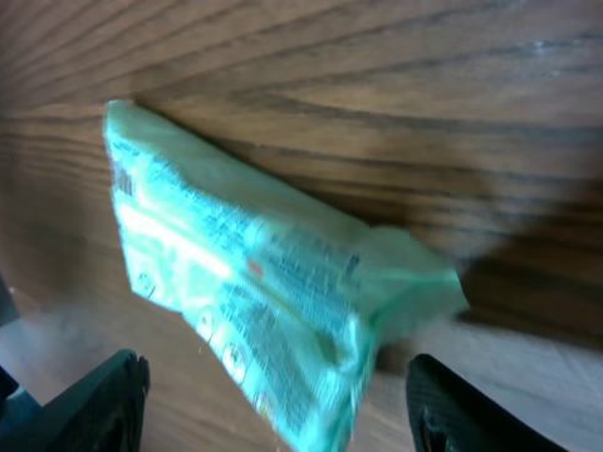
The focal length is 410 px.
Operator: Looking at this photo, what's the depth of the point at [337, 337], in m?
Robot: about 0.088m
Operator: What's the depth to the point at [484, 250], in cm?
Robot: about 9.4cm
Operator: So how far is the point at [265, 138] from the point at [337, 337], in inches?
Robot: about 2.4in
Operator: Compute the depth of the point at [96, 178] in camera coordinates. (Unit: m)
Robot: about 0.190m
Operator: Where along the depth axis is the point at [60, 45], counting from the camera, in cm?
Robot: about 16.2cm
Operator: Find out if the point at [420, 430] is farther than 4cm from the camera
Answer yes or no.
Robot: yes
